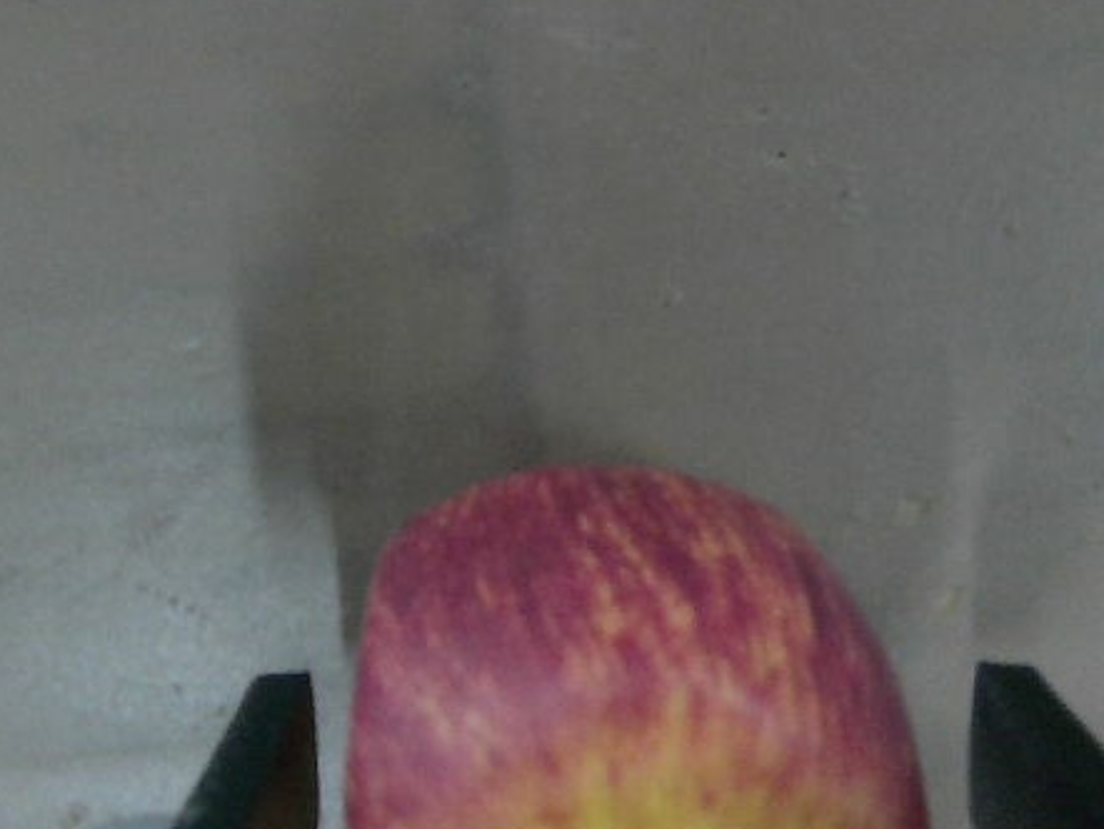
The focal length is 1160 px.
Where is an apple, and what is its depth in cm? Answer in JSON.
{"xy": [628, 687], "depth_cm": 9.9}
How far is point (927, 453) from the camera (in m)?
0.153
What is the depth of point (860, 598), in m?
0.156
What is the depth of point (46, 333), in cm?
14.8
